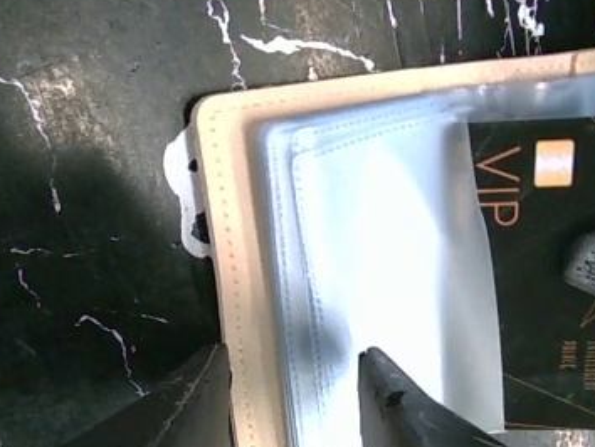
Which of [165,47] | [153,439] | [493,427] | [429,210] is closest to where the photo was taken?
[153,439]

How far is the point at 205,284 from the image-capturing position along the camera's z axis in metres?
0.145

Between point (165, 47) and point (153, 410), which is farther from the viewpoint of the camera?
point (165, 47)

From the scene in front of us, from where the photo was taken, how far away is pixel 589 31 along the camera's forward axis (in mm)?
186

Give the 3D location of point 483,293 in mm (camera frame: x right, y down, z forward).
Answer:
(49, 18, 171)

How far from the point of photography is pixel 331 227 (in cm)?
14.8

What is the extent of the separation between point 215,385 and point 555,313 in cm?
9.5

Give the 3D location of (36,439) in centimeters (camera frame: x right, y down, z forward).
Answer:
(-5.5, 4.5, 13.4)

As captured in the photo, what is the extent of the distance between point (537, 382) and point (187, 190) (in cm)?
11.0

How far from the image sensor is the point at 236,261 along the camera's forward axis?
5.64 inches

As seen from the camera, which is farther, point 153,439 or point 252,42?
point 252,42

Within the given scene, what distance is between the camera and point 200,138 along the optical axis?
0.137 meters

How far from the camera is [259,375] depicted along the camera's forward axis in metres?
0.150

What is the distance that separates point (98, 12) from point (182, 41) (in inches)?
0.66

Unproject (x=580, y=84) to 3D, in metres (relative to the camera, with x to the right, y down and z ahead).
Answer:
(0.077, -0.037, 0.180)

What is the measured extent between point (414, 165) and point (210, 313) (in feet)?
0.193

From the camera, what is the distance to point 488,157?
161 mm

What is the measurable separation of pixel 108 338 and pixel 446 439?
7.8cm

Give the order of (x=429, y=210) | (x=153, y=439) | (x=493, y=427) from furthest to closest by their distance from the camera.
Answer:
(x=493, y=427), (x=429, y=210), (x=153, y=439)

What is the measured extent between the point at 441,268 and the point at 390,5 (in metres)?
0.064

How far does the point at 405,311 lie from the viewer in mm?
163

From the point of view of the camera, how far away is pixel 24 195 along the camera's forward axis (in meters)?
0.125

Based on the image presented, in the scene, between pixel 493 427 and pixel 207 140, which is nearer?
pixel 207 140
